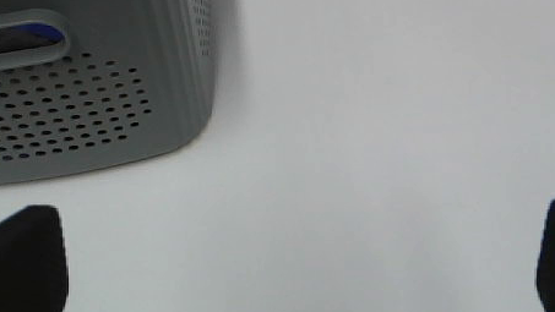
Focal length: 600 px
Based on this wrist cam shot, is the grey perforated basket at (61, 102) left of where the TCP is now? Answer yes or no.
yes

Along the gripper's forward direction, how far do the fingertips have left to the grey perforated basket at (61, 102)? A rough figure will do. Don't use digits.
twenty-three centimetres

